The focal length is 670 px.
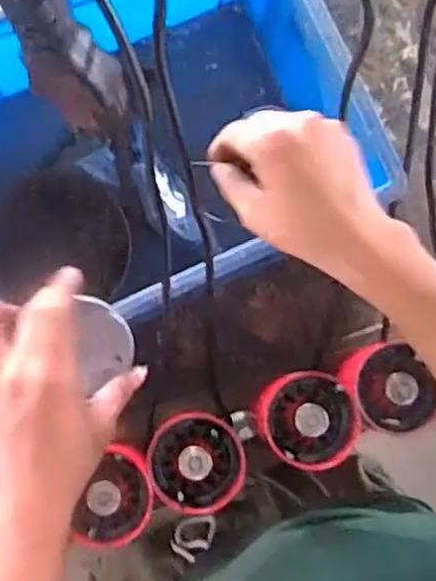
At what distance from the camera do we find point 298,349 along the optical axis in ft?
2.39

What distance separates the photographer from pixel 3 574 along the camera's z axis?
1.340ft

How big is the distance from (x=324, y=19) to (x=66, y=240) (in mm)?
320

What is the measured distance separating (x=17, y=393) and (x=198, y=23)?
47.6cm

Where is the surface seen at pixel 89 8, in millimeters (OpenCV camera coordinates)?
(-119, -259, 619)

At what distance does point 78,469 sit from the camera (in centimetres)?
44.0

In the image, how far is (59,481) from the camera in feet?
1.40

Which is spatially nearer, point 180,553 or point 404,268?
point 404,268

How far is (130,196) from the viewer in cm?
64.6

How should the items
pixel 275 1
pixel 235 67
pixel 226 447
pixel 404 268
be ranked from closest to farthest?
pixel 404 268 → pixel 226 447 → pixel 275 1 → pixel 235 67

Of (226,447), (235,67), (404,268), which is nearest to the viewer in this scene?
(404,268)

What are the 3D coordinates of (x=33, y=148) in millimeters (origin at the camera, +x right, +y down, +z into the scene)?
(-240, -184, 865)

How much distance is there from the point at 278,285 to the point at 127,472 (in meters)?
0.27

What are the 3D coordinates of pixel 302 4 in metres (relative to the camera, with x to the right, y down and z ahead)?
(0.075, -0.255, 0.609)

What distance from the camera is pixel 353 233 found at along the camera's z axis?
0.42m

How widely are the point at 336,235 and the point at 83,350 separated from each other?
204 mm

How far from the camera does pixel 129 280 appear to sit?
64.1 centimetres

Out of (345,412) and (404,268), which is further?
(345,412)

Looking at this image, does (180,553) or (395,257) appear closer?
(395,257)

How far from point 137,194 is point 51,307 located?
236 mm

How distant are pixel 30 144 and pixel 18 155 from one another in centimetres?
2.1

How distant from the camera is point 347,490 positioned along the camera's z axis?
60.4 centimetres

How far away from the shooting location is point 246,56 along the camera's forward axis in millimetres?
736
